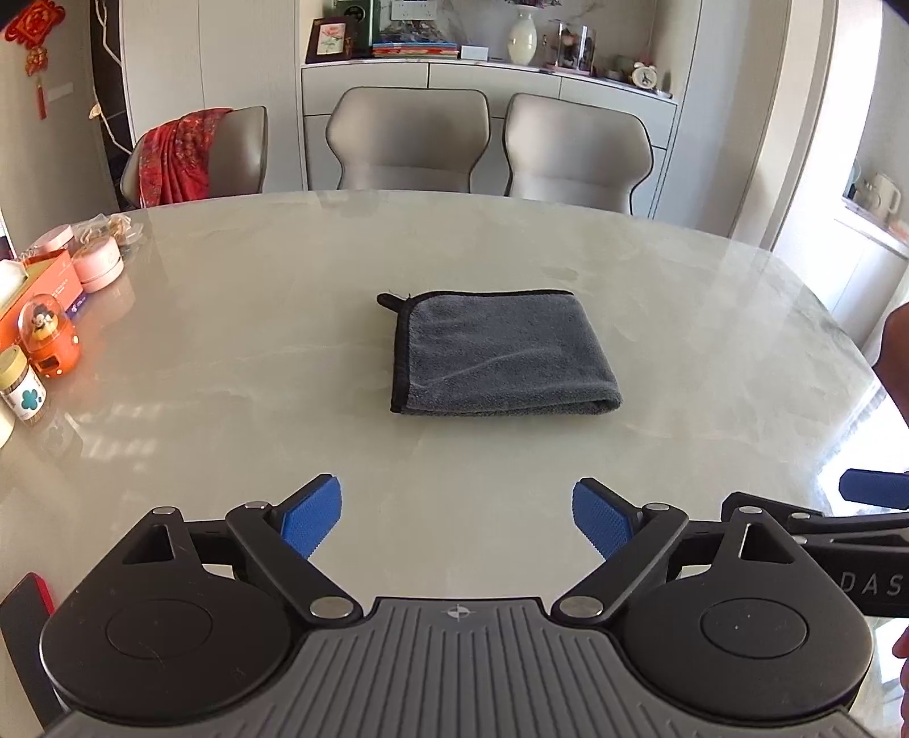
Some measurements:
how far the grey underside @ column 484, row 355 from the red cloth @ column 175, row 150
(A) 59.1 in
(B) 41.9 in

(B)

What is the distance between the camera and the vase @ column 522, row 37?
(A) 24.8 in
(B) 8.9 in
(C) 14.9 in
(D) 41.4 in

(D)

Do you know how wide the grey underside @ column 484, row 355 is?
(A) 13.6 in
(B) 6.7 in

(B)

